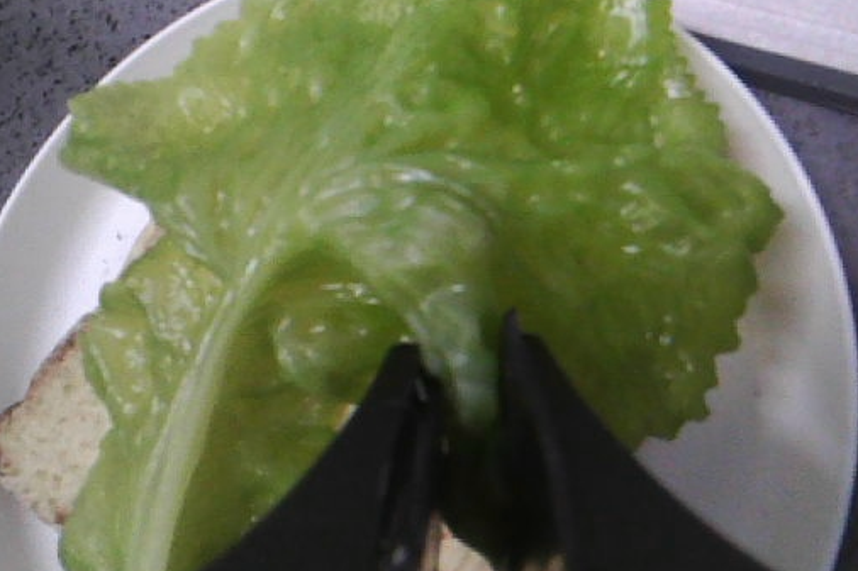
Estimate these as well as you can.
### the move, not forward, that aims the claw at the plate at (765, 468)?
5.3 cm to the right, then 3.1 cm down

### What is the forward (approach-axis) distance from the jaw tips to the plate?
2.5 cm

